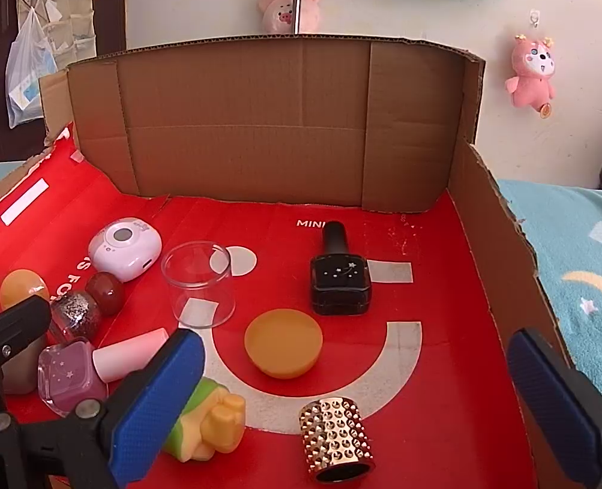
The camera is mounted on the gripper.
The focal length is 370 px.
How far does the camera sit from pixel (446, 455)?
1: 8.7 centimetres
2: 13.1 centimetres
2

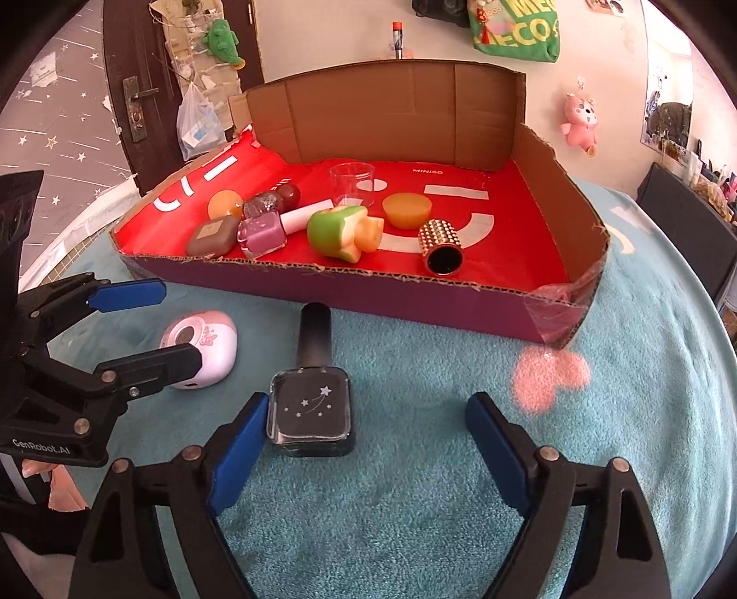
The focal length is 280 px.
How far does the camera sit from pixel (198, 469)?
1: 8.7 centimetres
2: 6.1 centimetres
2

